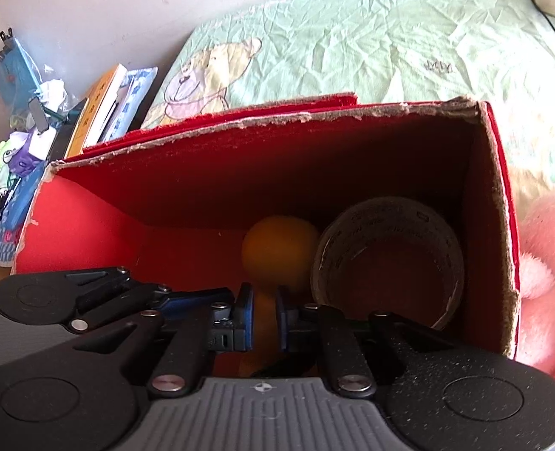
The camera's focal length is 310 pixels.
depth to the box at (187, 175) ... 184 millimeters
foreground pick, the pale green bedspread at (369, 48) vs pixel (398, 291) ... pixel (398, 291)
